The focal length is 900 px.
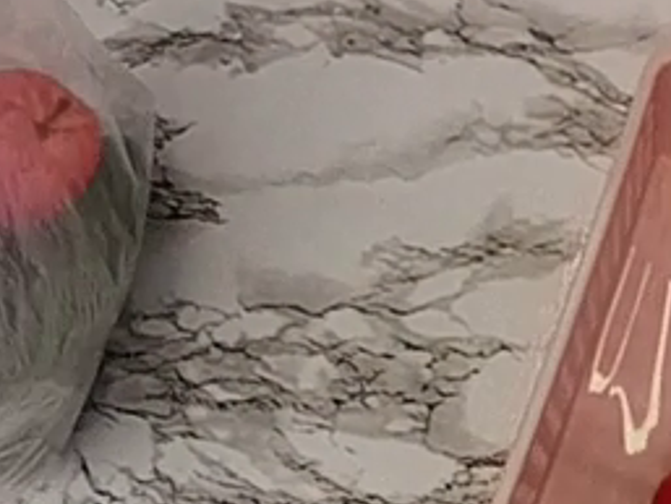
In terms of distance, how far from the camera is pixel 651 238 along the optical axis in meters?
0.38

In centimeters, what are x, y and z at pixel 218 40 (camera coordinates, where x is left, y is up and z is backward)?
(6.3, 11.2, -46.6)

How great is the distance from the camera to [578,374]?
349mm

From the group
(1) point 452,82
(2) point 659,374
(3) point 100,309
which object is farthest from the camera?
(1) point 452,82

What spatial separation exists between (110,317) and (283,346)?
84 mm

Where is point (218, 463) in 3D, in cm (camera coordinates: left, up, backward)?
(5.3, -9.5, -39.7)

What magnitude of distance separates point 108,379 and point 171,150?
0.12 metres

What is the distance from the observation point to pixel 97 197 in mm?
357

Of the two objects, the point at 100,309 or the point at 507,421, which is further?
the point at 100,309

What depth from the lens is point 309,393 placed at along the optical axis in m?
0.40

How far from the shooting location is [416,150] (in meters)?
0.42

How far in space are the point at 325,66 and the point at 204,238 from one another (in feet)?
0.34

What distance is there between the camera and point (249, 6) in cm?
46.8

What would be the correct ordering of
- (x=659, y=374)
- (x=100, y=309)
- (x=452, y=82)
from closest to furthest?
(x=659, y=374)
(x=100, y=309)
(x=452, y=82)

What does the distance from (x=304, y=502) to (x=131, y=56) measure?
0.26 meters

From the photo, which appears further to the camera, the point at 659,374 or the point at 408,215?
the point at 408,215

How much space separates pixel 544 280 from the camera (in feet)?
1.26

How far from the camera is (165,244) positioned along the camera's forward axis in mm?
437

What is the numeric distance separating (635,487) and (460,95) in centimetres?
19.7

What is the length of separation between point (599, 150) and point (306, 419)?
17.9cm

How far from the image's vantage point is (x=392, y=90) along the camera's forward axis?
0.43 m

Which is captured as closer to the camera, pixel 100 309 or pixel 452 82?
pixel 100 309

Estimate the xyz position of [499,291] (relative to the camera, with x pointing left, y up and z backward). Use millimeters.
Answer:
(-72, -17, -388)
